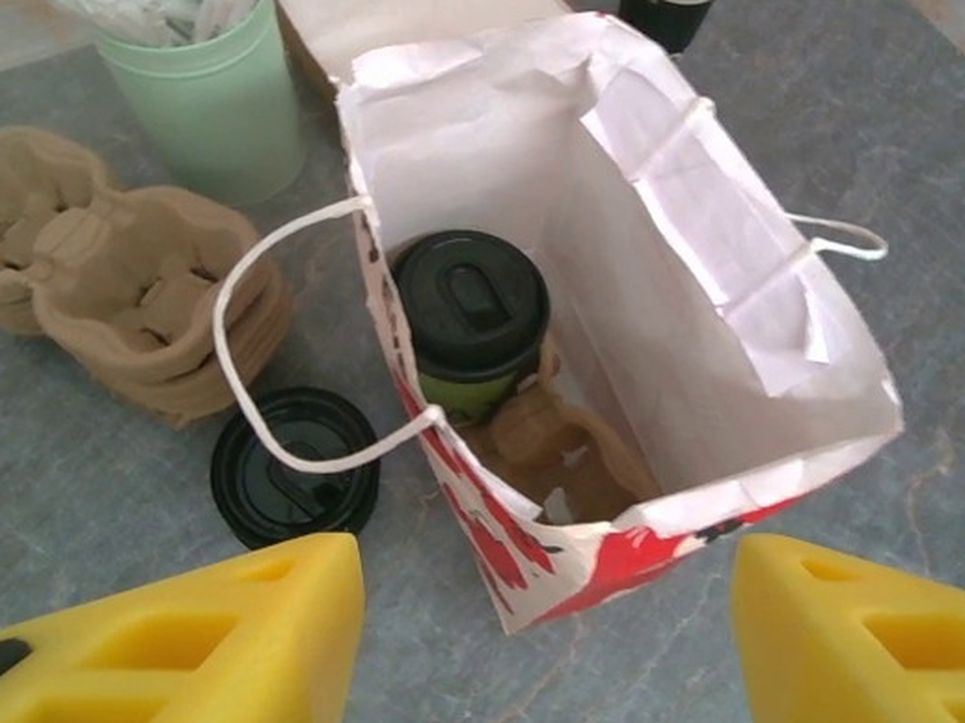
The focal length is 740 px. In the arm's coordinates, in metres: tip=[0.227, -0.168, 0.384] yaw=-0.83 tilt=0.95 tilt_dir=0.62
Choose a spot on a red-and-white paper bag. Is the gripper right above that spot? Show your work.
Red-and-white paper bag: pixel (742, 286)
Going straight down, the gripper lands at: (446, 658)
Error right in the picture ≈ 0.101 m
Error up in the picture ≈ 0.126 m
Picture right, in the arm's axes = (cos(yaw), sin(yaw)) = (cos(-0.83), sin(-0.83)) = (0.675, -0.738)
Picture up, in the arm's axes = (-sin(yaw), cos(yaw)) = (0.738, 0.675)
Move = error right × picture right + error up × picture up = 0.101 × (0.675, -0.738) + 0.126 × (0.738, 0.675) = (0.161, 0.011) m
New position = tip + move = (0.227, -0.168) + (0.161, 0.011) = (0.388, -0.157) m
Distance to move = √(0.161² + 0.011²) = 0.161 m
Lined up (within 0.02 m)? 0.161 ≥ 0.02, so no
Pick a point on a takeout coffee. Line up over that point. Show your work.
Takeout coffee: pixel (472, 295)
Going straight down, the gripper lands at: (446, 658)
Error right in the picture ≈ 0.000 m
Error up in the picture ≈ 0.164 m
Picture right, in the arm's axes = (cos(yaw), sin(yaw)) = (cos(-0.83), sin(-0.83)) = (0.675, -0.738)
Picture up, in the arm's axes = (-sin(yaw), cos(yaw)) = (0.738, 0.675)
Move = error right × picture right + error up × picture up = 0.000 × (0.675, -0.738) + 0.164 × (0.738, 0.675) = (0.121, 0.111) m
New position = tip + move = (0.227, -0.168) + (0.121, 0.111) = (0.348, -0.057) m
Distance to move = √(0.121² + 0.111²) = 0.164 m
Lined up to begin with (within 0.02 m)? 0.164 ≥ 0.02, so no
